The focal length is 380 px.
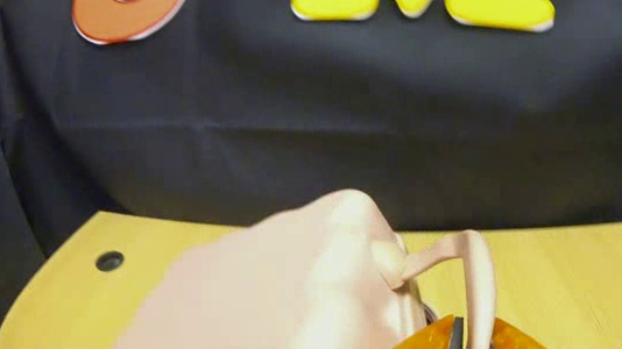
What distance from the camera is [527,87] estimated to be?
39.4cm

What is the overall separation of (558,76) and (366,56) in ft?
0.824

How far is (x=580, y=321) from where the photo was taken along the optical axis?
29.2cm

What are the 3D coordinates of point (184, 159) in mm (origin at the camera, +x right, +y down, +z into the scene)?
(-198, -22, 543)

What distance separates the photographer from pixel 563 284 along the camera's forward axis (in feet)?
1.166

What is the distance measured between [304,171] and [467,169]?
22.4 centimetres

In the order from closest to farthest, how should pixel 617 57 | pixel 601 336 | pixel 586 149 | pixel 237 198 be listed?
pixel 601 336 → pixel 617 57 → pixel 586 149 → pixel 237 198

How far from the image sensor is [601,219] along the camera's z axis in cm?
44.8

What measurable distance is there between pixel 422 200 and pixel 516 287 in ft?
0.623

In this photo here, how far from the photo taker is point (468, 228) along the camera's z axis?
1.656 feet

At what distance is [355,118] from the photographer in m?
0.465

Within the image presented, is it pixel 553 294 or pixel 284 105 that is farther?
pixel 284 105

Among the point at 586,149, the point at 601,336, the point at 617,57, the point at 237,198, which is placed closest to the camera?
the point at 601,336

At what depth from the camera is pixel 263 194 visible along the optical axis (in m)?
0.541

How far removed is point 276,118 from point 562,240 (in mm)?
453

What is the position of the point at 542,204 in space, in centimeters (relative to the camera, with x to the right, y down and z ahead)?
(33.3, 5.4, 46.0)

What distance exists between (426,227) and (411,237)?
0.030m

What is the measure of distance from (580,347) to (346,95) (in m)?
0.427

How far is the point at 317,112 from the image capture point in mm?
473

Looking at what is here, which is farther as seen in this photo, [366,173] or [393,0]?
[366,173]

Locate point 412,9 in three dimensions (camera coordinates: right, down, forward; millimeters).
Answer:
(105, -224, 392)

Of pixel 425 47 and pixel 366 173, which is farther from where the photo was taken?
pixel 366 173

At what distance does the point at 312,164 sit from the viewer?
505 millimetres
